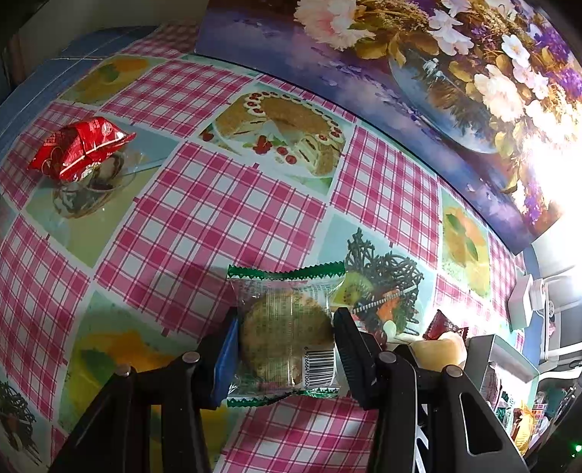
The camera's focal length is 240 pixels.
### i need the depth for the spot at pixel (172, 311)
Approximately 11.6 cm.

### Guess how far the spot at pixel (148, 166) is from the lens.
Approximately 14.4 cm.

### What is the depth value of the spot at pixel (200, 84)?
Approximately 19.1 cm.

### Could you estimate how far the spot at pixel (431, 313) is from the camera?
Approximately 16.7 cm.

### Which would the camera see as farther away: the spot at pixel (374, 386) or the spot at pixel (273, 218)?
The spot at pixel (273, 218).

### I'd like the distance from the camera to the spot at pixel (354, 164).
Approximately 20.1 cm.

